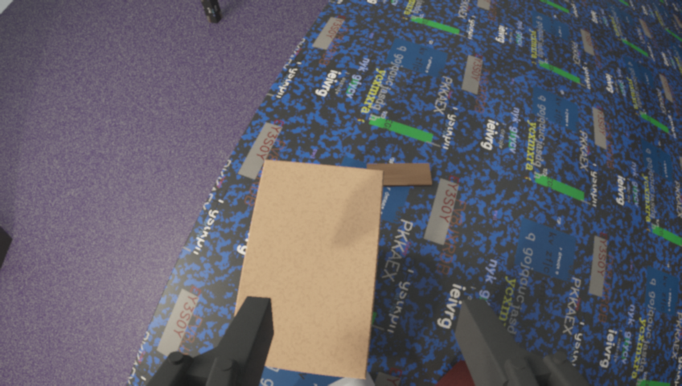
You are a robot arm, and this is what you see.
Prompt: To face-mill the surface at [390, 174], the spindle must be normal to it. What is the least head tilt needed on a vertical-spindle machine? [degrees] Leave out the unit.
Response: 0

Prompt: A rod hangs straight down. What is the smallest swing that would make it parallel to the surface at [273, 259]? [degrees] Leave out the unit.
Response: 90

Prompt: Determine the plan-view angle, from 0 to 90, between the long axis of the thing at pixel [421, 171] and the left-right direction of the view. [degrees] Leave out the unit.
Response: 1

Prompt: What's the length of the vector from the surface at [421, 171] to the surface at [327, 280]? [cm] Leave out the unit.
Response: 23.7

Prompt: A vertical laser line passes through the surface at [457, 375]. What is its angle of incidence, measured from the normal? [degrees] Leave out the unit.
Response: 90

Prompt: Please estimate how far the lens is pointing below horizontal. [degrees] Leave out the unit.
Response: 67

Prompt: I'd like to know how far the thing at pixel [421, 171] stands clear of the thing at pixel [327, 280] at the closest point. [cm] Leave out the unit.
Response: 6.6

